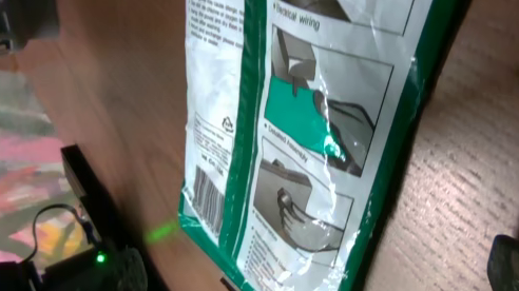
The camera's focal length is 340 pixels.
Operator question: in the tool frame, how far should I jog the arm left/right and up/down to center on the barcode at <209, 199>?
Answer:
Left 0.058 m, down 0.040 m
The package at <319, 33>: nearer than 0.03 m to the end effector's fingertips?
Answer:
Nope
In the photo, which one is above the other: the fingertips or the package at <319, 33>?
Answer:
The package at <319, 33>
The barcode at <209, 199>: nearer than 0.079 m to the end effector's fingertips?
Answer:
Nope
